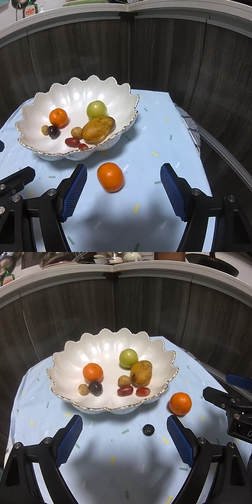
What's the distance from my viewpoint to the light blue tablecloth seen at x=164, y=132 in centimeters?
approximately 28.7 cm

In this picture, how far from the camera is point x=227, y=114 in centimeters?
approximately 27.2 cm

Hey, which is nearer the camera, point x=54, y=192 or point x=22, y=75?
point x=54, y=192

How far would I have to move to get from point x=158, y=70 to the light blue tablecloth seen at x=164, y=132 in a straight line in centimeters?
approximately 28.8 cm

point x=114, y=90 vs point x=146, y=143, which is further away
point x=114, y=90

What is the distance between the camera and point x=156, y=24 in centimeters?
approximately 35.8 cm

